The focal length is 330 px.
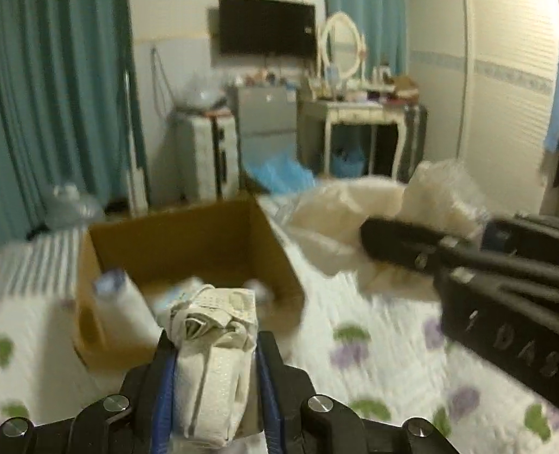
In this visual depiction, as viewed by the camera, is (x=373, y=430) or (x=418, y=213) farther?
(x=418, y=213)

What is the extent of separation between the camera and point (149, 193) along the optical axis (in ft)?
7.078

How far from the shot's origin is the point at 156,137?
203.6 centimetres

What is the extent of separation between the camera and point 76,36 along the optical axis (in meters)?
1.536

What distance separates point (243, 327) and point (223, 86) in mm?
1986

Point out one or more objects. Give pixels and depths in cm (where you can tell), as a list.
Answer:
- open cardboard box (186, 239): 41.6 cm
- wardrobe (506, 82)

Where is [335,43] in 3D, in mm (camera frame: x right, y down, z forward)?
(473, -1371, 2227)

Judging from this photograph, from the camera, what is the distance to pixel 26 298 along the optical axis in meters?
0.345

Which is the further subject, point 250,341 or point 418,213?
point 418,213

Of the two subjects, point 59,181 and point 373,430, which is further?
point 59,181

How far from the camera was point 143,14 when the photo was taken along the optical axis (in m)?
1.669

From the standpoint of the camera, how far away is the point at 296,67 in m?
2.227

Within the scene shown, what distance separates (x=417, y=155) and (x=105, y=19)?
8.007ft

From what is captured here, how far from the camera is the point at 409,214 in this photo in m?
0.133

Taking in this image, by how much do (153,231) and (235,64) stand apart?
6.485 feet

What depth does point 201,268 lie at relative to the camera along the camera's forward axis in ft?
1.482

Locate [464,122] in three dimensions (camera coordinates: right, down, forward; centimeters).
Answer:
(147.3, -82.1, 224.0)

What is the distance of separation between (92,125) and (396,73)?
2.394 meters
